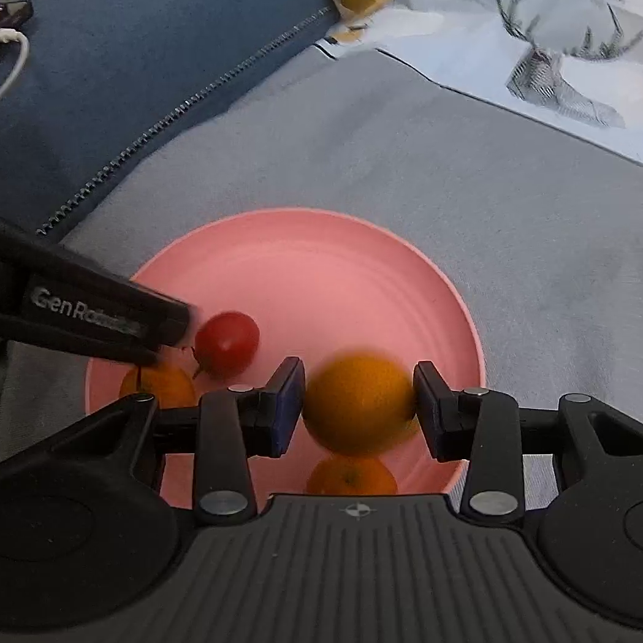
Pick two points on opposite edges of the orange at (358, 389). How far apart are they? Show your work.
Real span ≈ 3.0 cm
Edges: (358, 352), (358, 456)
Apparent span = 456 − 352 = 104 px
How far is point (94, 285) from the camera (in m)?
0.09
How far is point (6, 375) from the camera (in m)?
0.20
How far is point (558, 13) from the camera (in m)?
0.43
